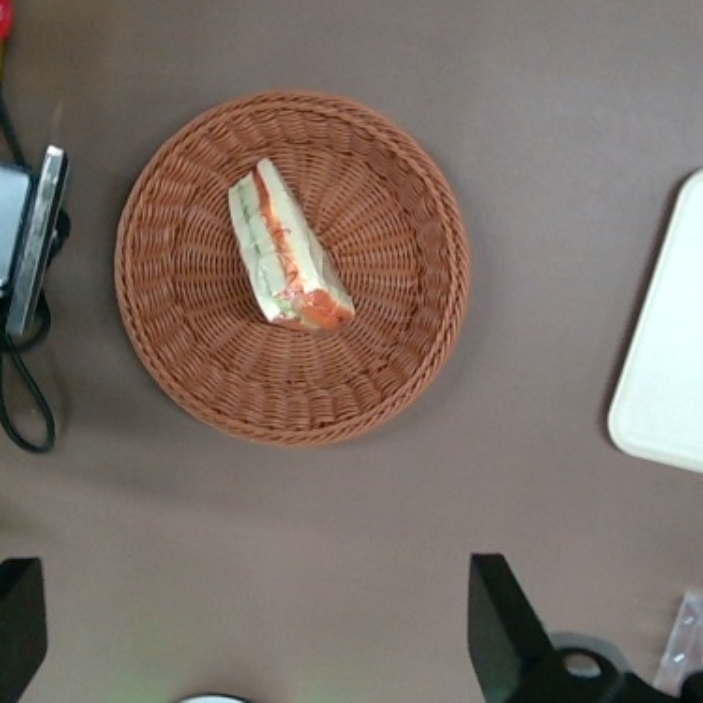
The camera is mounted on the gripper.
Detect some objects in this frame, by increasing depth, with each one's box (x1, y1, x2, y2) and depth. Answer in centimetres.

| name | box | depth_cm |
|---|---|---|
| wrapped bread | [229, 159, 354, 332] | 52.7 |
| round brown wicker basket | [114, 92, 469, 446] | 62.9 |

